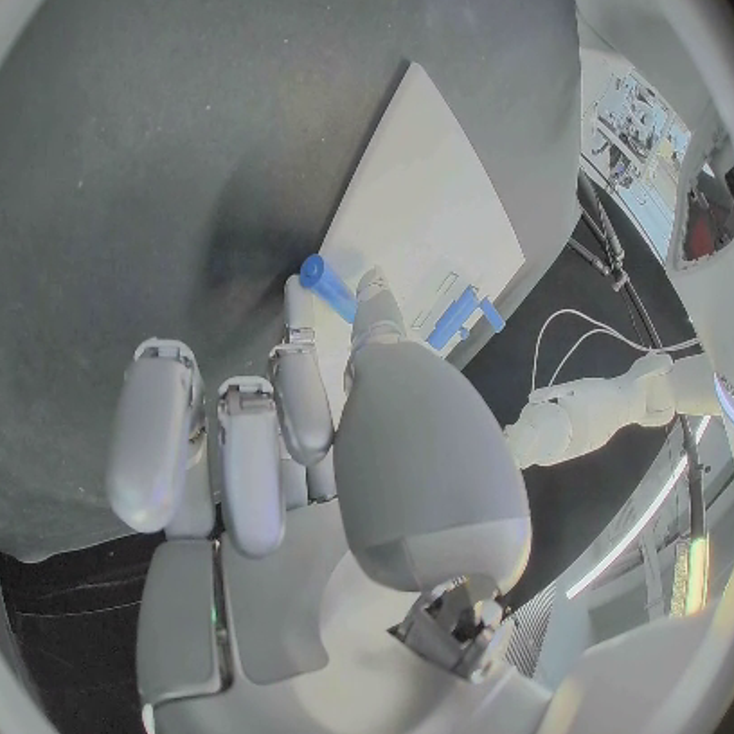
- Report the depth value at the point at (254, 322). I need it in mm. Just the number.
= 129
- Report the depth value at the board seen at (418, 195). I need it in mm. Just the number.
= 127
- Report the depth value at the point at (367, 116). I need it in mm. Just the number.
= 87
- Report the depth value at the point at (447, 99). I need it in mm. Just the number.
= 95
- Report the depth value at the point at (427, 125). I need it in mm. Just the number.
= 101
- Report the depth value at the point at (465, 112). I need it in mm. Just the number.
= 105
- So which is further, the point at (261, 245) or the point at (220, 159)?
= point at (261, 245)
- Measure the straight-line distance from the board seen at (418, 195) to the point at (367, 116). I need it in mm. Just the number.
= 51
